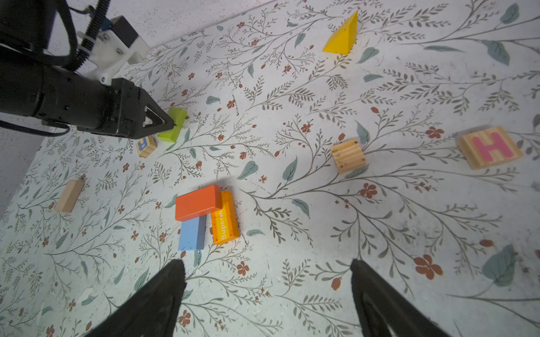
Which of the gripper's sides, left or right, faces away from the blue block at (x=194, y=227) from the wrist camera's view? Right
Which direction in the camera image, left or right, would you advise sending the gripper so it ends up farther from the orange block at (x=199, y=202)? Right
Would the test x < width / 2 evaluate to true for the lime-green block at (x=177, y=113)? Yes
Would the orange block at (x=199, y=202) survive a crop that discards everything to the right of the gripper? Yes
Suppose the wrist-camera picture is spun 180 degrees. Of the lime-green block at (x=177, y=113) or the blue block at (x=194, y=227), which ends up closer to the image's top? The blue block
